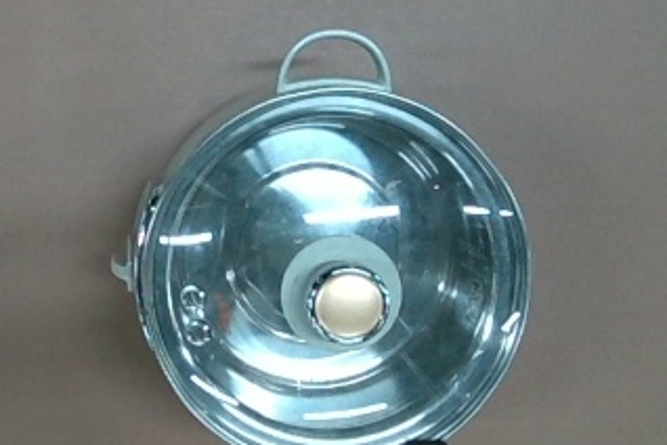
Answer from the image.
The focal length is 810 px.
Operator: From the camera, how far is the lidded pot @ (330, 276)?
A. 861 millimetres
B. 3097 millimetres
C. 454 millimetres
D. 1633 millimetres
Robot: C
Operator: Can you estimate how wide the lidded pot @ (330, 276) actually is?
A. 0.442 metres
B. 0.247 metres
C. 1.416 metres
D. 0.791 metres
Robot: B
